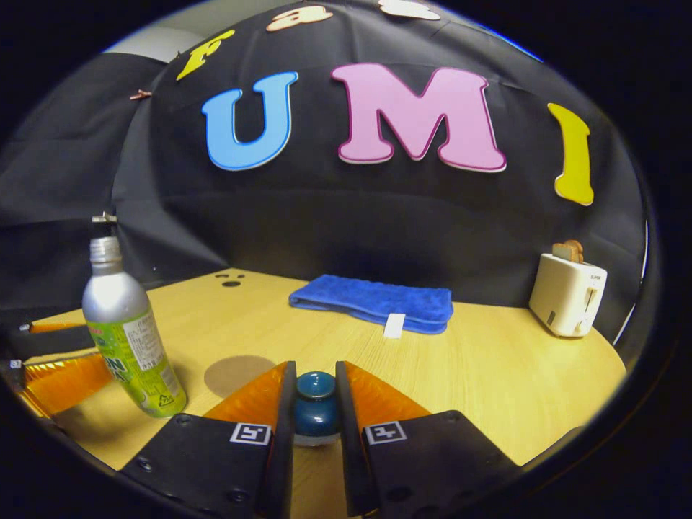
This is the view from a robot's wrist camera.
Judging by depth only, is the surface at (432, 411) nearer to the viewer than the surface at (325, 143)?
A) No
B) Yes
B
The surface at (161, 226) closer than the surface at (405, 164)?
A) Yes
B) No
B
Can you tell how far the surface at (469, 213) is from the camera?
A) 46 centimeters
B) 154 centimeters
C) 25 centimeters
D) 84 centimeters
A
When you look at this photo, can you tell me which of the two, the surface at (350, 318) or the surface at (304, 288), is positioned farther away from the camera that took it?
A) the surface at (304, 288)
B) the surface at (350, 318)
A
